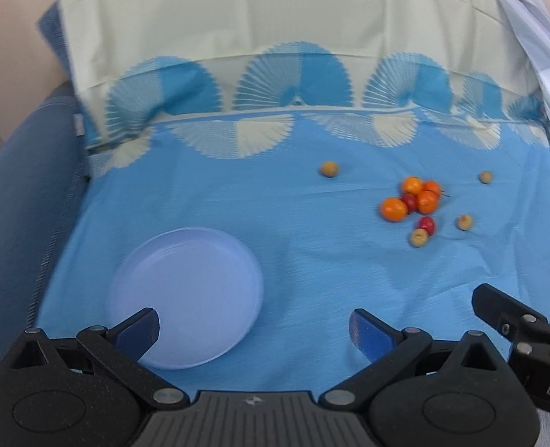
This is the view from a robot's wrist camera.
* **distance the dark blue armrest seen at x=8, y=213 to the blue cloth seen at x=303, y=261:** 429 mm
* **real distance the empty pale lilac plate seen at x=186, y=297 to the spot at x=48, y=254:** 246 mm
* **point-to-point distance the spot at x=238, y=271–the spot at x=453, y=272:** 298 mm
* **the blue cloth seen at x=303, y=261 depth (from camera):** 380 mm
